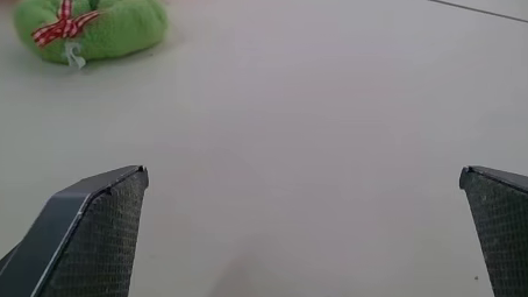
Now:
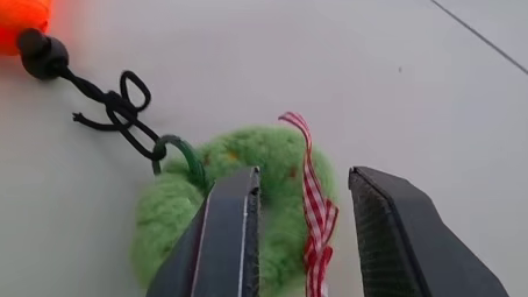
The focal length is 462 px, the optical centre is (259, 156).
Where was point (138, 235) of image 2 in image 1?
moved
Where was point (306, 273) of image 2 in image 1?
moved
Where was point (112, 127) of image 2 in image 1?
hidden
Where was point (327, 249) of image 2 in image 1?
moved
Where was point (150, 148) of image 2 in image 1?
moved
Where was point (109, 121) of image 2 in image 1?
hidden
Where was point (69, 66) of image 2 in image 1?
moved
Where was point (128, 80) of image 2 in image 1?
moved
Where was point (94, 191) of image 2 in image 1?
hidden
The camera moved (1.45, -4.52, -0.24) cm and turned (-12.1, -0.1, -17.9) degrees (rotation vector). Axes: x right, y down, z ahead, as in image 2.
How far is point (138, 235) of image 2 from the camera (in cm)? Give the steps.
In image 1: it moved, so can't triangulate
Estimated depth ≈ 13.1 cm
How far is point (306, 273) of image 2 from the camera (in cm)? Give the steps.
In image 1: it moved, so can't triangulate
Estimated depth ≈ 13.4 cm
